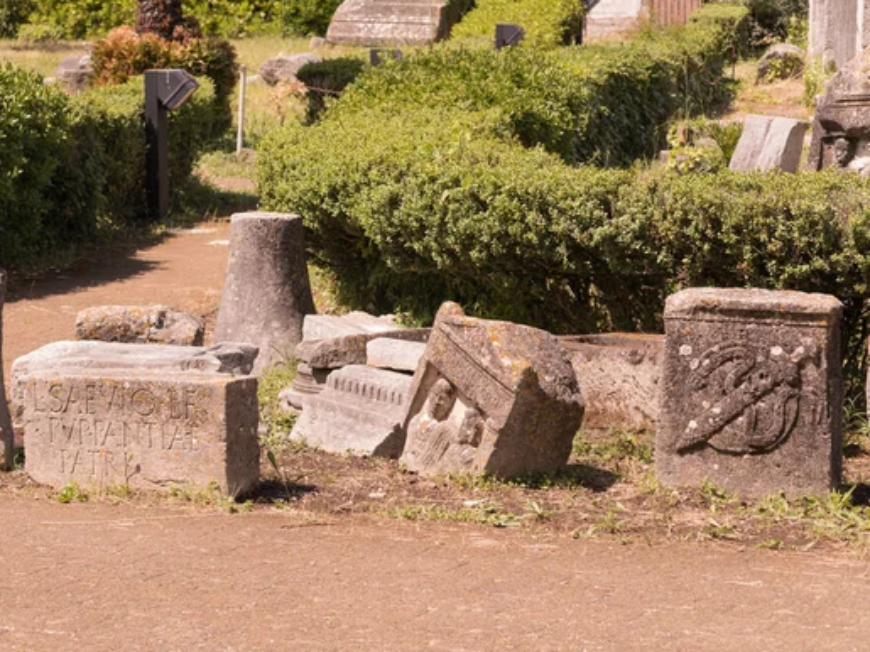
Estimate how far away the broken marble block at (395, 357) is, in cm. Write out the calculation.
Edge pixels: (366, 346), (423, 354)
True size ~ 29.9 cm
Size in the image = sqrt((423 - 366)**2 + (354 - 346)**2) = 58 px
Focal length ~ 2530 px
Depth = focal length * true size / size in the image = 2530 * 29.9 / 58 = 1304.3 cm
